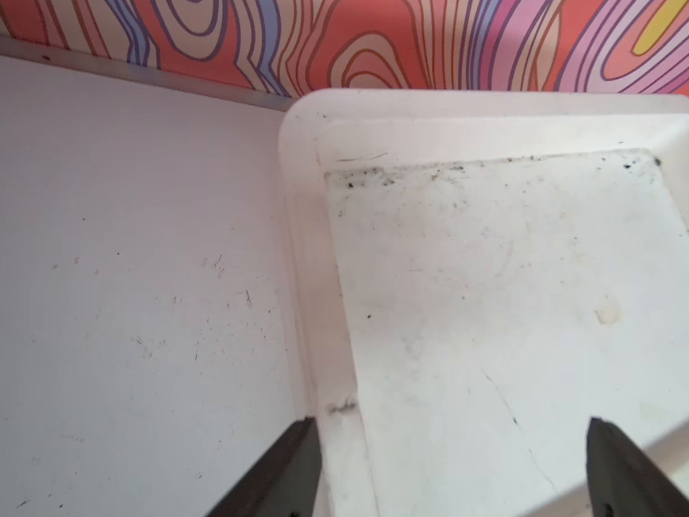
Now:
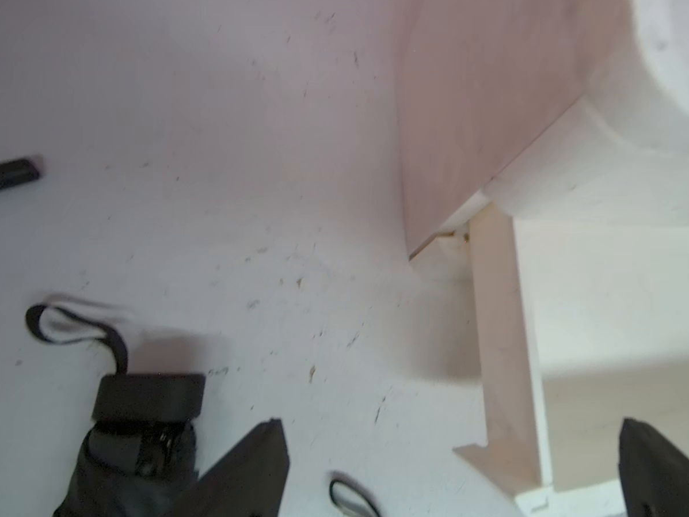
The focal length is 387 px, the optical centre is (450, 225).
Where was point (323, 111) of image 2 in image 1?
[217, 368]
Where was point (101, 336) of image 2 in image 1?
out of view
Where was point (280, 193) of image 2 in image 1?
[176, 479]
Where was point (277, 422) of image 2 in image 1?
on the gripper
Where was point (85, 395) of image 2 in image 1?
out of view
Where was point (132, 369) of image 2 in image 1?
out of view
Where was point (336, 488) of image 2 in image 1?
out of view
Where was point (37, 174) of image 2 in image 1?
out of view
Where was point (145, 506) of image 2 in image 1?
out of view
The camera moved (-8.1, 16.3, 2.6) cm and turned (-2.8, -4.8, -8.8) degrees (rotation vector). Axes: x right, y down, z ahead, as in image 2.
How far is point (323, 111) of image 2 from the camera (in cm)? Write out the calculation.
Match in image 1: (217, 368)
Lens distortion: small, but non-square pixels can throw off triangulation
Depth ≈ 33.6 cm
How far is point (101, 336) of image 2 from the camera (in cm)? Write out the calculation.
Match in image 1: out of view, so can't triangulate
Depth ≈ 24.3 cm
